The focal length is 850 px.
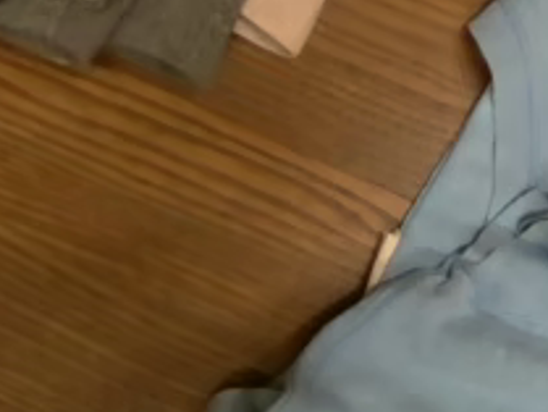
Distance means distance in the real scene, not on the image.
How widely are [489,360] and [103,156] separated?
0.165 metres

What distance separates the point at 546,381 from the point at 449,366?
0.039 metres

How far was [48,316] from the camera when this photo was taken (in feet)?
1.107

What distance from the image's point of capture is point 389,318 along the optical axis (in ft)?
1.077

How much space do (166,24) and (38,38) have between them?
3.9 centimetres

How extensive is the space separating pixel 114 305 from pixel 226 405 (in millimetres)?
56

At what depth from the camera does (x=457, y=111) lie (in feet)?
1.082

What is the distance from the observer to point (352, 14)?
1.097 ft

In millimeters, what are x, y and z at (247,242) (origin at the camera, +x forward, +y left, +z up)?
(334, 8, -14)

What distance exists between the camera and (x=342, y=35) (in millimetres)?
334

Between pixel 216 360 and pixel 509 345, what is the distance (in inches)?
4.42

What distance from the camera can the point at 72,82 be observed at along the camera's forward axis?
13.40 inches

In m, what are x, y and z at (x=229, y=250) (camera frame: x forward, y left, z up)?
(0.334, 0.015, -0.017)

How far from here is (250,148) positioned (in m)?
0.335

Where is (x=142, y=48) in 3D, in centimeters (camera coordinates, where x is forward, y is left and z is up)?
(29.0, 4.0, 5.1)

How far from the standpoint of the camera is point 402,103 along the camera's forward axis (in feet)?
1.088

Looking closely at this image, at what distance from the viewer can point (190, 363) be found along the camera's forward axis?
13.11 inches
